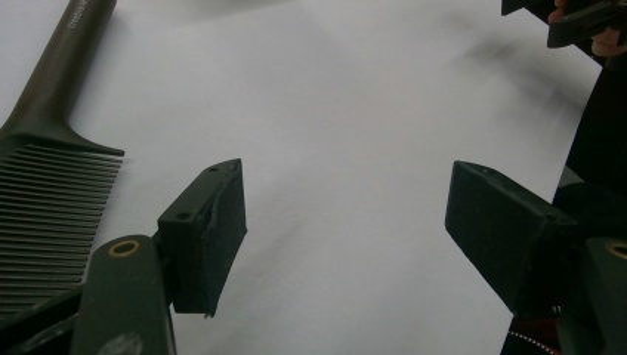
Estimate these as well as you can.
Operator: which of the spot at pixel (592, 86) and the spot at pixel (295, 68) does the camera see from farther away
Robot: the spot at pixel (592, 86)
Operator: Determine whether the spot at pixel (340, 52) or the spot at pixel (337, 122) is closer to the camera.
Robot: the spot at pixel (337, 122)
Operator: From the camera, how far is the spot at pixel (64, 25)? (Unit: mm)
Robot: 165 millimetres
